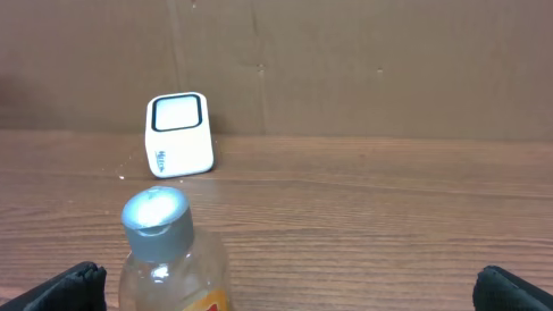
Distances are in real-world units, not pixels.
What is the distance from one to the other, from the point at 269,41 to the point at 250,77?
0.070m

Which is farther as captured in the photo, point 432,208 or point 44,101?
point 44,101

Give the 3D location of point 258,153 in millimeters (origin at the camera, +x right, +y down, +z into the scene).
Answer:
(-28, -3, 587)

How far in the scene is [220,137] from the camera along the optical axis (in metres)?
0.655

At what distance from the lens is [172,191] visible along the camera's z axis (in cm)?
18.6

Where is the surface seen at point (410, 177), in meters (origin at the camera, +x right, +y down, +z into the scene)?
(0.181, 0.030, 0.488)

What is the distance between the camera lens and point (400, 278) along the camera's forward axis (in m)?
0.332

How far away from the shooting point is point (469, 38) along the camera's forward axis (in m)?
0.514

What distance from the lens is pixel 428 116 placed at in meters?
0.578

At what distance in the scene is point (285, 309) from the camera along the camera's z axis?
31.5 centimetres

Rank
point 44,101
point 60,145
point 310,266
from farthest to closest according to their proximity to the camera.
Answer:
1. point 44,101
2. point 60,145
3. point 310,266

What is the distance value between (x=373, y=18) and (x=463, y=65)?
154mm

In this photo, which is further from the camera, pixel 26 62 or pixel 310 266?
pixel 26 62

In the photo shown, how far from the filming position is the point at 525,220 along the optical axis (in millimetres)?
388

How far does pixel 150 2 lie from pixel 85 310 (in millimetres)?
606

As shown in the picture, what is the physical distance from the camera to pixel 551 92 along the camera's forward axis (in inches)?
20.47

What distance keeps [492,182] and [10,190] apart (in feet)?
2.165

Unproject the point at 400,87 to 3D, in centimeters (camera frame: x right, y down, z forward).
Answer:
(19.6, -10.7, 56.9)

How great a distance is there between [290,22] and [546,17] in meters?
0.362

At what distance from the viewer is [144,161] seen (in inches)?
23.29

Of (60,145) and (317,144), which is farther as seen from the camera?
(60,145)

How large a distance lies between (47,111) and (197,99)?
0.369m

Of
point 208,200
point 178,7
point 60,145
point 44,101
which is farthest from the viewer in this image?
point 44,101
